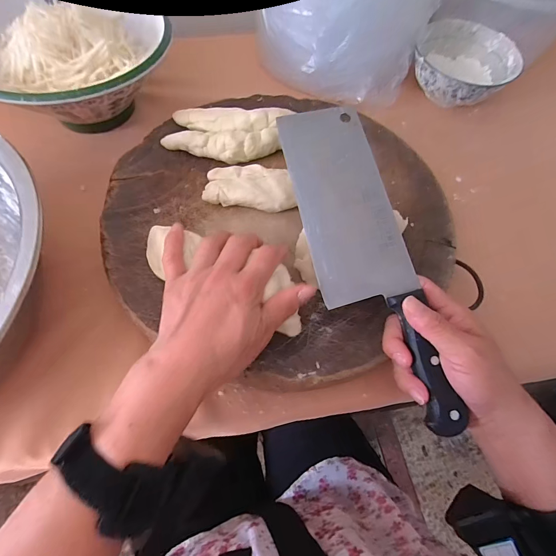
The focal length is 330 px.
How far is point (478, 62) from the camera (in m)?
0.455
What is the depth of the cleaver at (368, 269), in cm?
27.7
